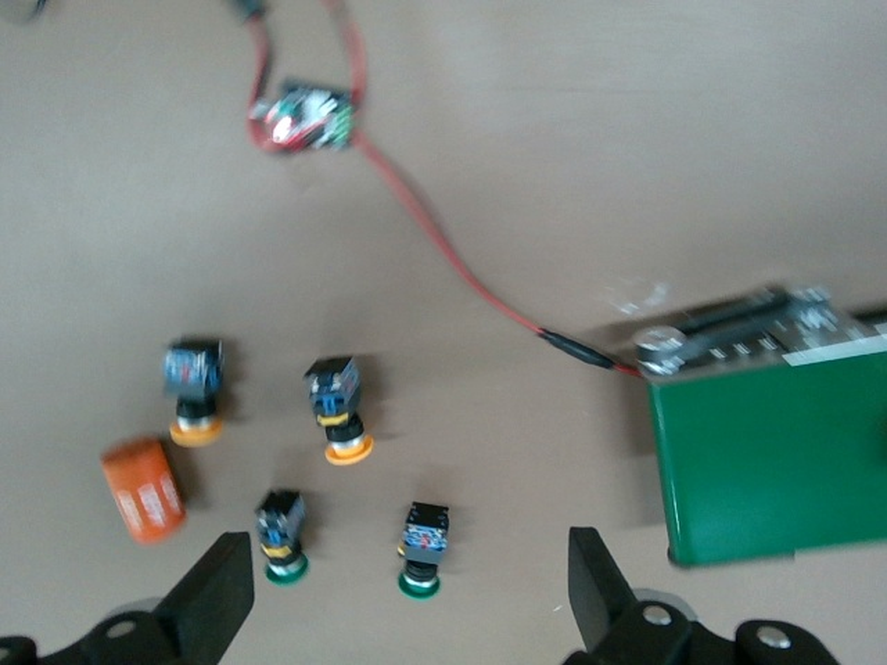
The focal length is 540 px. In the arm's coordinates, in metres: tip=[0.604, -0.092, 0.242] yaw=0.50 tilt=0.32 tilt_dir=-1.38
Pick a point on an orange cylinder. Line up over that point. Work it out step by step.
Orange cylinder: pixel (136, 470)
Spot straight below the gripper: (465, 295)
Gap right in the image ≈ -0.269 m
Gap up in the image ≈ -0.141 m
Image right, in the arm's axes = (cos(yaw), sin(yaw)) = (cos(0.50), sin(0.50)) = (0.878, 0.479)
Image up, in the arm's axes = (-sin(yaw), cos(yaw)) = (-0.479, 0.878)
Move = gap right * image right + gap up * image up = -0.269 * (0.878, 0.479) + (-0.141) * (-0.479, 0.878) = (-0.169, -0.253) m
Goal = tip + move = (0.604, -0.092) + (-0.169, -0.253) = (0.435, -0.345) m
Distance to move = sqrt((-0.169)^2 + (-0.253)^2) = 0.304 m
Lined up already (within 0.02 m)? 0.304 >= 0.02, so no
